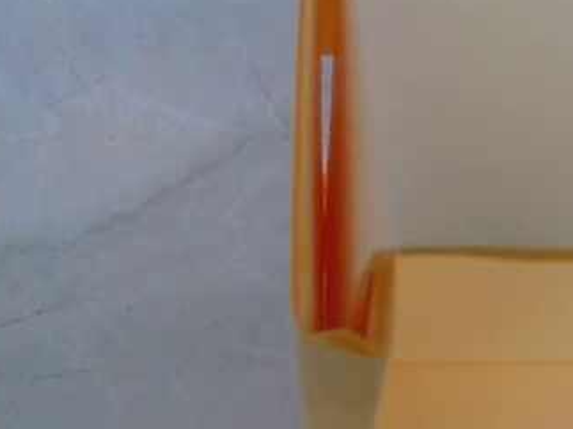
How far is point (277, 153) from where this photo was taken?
0.553ft

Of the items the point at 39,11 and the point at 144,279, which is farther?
the point at 39,11

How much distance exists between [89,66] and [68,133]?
0.020m

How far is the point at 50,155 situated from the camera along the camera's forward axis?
174 millimetres

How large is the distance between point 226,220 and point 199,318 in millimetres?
24

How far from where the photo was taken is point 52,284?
158 mm

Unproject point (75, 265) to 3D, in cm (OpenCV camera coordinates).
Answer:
(-4.7, 1.2, 16.0)

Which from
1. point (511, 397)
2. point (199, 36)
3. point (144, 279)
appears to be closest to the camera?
point (511, 397)

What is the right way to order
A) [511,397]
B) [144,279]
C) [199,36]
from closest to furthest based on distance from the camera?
[511,397] → [144,279] → [199,36]

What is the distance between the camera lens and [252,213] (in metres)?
0.162

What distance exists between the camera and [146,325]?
152mm

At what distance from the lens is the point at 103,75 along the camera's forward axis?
0.183 m

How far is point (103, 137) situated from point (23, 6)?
0.050 metres

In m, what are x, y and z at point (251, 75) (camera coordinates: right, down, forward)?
(-0.009, -0.035, 0.180)

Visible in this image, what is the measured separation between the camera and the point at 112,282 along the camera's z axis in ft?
0.515

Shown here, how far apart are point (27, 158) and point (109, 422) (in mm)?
69

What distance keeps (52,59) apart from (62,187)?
3.8cm

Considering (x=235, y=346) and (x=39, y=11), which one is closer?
(x=235, y=346)

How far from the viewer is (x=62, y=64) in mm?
186

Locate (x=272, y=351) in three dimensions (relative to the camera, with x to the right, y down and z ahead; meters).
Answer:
(-0.003, 0.029, 0.147)

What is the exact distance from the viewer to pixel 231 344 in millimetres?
148
